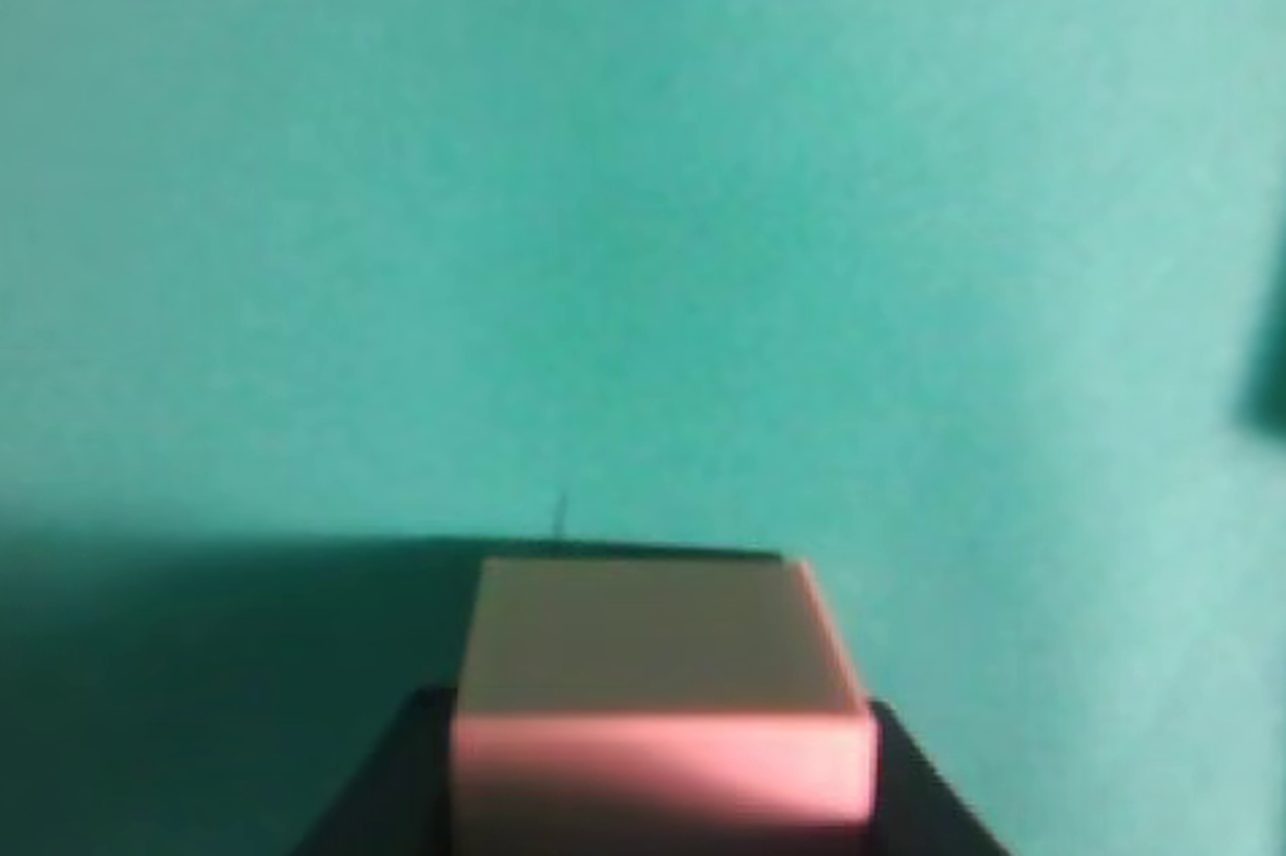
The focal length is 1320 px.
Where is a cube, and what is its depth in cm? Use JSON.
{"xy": [664, 732], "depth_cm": 9.3}
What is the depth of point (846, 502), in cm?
12.5
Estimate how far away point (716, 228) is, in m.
0.12
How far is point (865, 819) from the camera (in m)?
0.09
